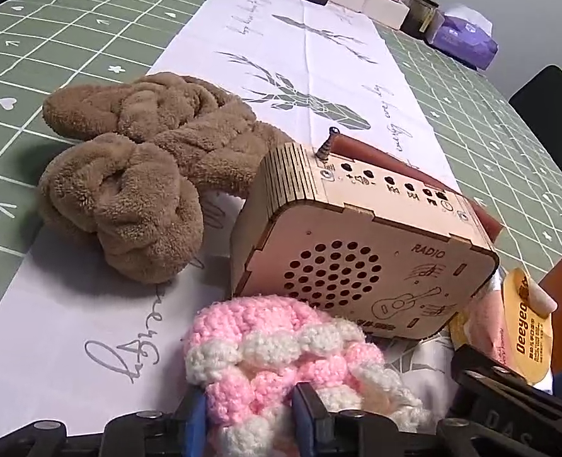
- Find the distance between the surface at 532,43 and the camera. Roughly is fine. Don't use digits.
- thirty-nine inches
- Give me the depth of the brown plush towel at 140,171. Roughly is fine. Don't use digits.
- seven inches
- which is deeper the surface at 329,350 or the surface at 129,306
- the surface at 129,306
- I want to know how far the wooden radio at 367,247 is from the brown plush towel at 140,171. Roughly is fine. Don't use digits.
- four inches
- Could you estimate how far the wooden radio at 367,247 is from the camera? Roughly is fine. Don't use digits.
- seven inches
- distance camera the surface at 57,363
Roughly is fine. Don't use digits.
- six inches
